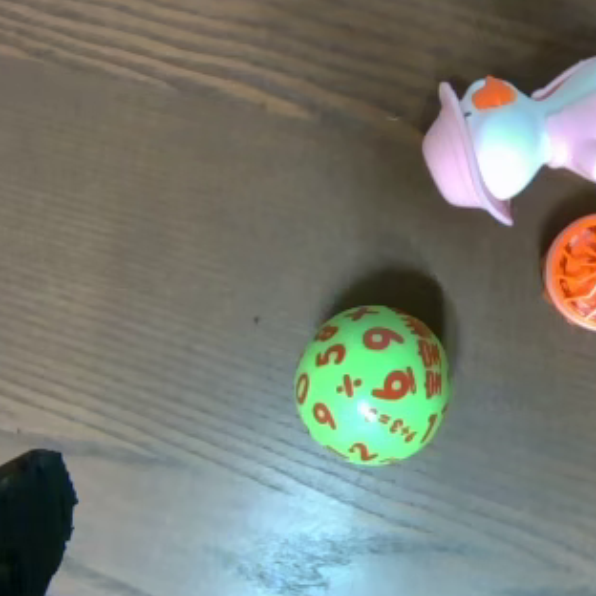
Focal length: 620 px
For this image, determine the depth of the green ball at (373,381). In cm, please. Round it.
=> Roughly 24 cm.
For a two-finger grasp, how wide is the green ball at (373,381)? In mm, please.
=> Close to 60 mm.
